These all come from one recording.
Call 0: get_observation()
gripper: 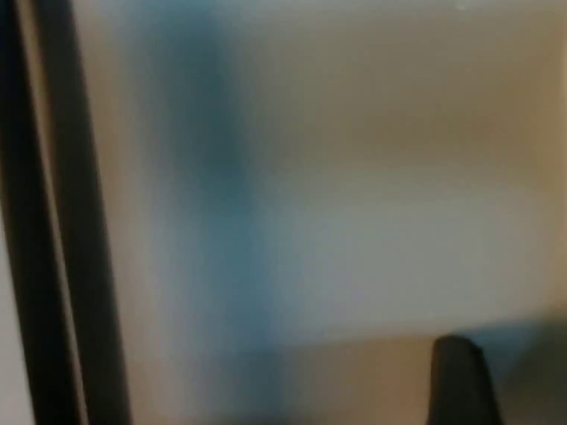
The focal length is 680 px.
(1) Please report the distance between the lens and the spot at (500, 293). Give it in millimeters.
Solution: 110 millimetres.
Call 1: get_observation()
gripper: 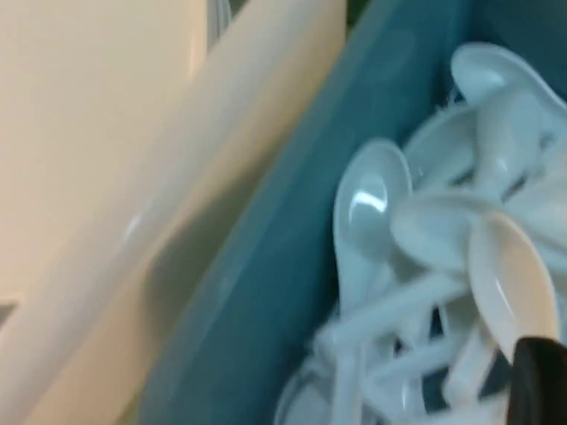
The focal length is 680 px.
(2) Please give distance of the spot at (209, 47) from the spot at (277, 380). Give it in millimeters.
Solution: 170 millimetres.
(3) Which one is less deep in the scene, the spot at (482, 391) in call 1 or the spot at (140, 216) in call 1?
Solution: The spot at (140, 216) in call 1.
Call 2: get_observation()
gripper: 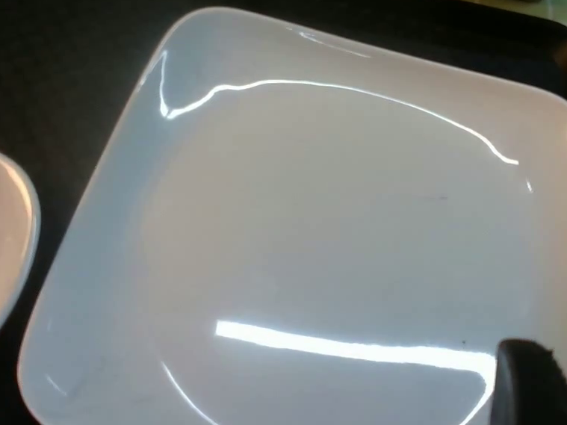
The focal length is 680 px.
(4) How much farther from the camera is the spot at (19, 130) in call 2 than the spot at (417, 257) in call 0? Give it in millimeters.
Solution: 252 millimetres.
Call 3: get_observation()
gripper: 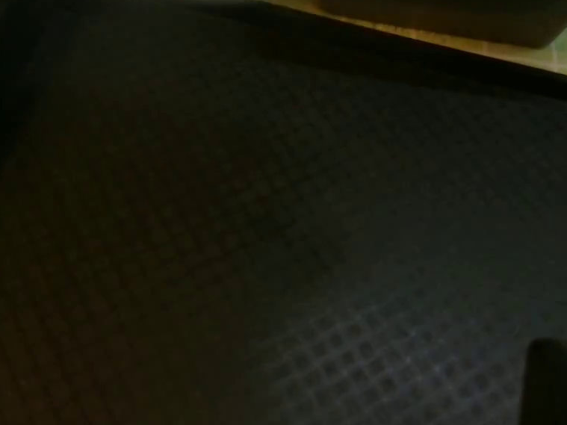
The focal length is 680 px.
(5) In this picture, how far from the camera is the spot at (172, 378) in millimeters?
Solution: 331 millimetres.
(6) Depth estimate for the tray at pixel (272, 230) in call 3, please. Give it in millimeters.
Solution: 371 millimetres.
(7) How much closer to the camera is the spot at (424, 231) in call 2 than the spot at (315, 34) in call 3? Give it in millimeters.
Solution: 94 millimetres.
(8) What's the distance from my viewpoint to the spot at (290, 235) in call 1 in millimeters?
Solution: 300 millimetres.
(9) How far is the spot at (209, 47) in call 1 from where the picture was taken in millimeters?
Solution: 349 millimetres.
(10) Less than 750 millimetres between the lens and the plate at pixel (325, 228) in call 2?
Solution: Yes.
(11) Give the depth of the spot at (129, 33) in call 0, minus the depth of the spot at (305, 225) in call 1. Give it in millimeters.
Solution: -208 millimetres.
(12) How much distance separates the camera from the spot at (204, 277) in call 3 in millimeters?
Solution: 357 millimetres.
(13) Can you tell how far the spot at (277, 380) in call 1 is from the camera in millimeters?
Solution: 334 millimetres.
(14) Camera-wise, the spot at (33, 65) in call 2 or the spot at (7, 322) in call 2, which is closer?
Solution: The spot at (7, 322) in call 2.
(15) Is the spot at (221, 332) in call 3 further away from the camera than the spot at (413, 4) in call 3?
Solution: No.
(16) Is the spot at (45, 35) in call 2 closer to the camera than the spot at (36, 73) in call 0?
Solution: No.
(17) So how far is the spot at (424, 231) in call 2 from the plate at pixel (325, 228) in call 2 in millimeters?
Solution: 51 millimetres.
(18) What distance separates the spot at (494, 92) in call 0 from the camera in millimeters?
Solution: 98 millimetres.
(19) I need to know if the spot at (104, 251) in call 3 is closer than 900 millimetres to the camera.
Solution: Yes.
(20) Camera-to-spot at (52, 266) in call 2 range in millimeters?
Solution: 313 millimetres.
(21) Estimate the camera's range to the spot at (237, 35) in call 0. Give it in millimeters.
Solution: 99 millimetres.
